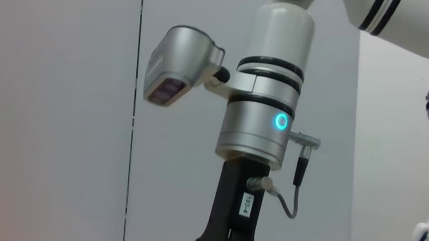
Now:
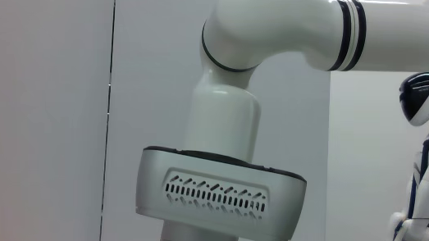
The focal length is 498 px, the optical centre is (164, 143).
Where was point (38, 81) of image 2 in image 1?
[67, 86]
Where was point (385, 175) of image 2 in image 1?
[410, 185]
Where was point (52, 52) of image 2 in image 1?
[81, 58]
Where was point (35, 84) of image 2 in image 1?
[64, 89]
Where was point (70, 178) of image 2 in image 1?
[96, 181]
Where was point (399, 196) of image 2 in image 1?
[424, 206]
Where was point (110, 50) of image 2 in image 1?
[136, 56]
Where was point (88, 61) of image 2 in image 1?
[116, 67]
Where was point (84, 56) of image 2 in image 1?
[111, 62]
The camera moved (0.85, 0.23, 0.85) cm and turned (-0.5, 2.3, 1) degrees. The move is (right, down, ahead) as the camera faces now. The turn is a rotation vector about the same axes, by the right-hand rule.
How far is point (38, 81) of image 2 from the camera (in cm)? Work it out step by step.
Match in image 1: (67, 86)
Lens distortion: small
Corrected for the turn = (67, 86) rotated by (0.5, -2.3, -1) degrees = (45, 83)
Parallax in x = 45 − 38 = 7 px, too small to triangulate
Estimated depth ≈ 74.8 cm
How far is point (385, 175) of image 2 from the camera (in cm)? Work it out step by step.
Match in image 1: (410, 185)
Lens distortion: small
Corrected for the turn = (410, 185) rotated by (0.5, -2.3, -1) degrees = (386, 176)
Parallax in x = 386 − 385 = 1 px, too small to triangulate
Estimated depth ≈ 238.3 cm
